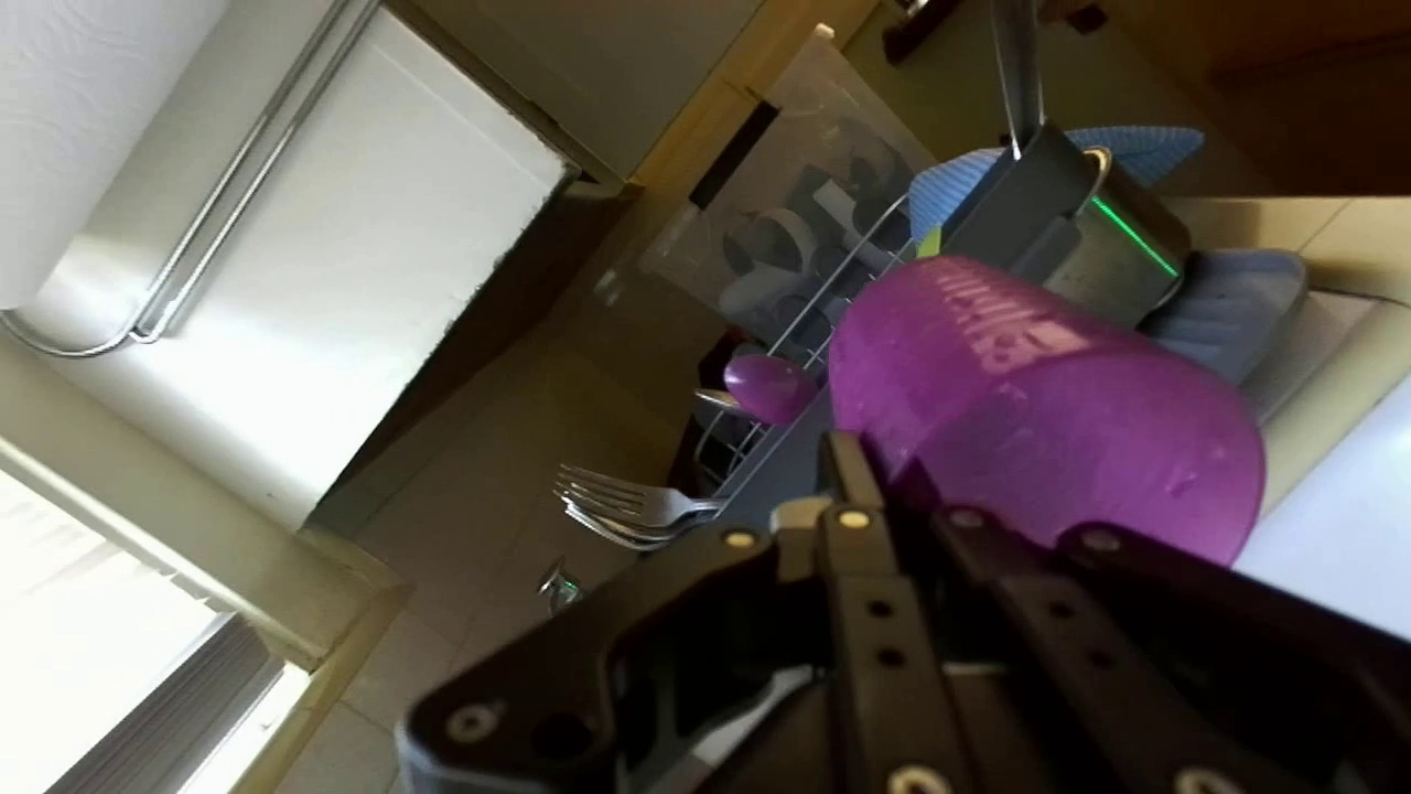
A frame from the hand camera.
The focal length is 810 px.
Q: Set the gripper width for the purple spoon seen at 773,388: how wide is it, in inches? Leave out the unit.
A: 1.7
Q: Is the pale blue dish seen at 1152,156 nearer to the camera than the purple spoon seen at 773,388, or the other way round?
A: purple spoon
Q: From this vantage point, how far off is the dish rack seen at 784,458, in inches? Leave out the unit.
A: 16.4
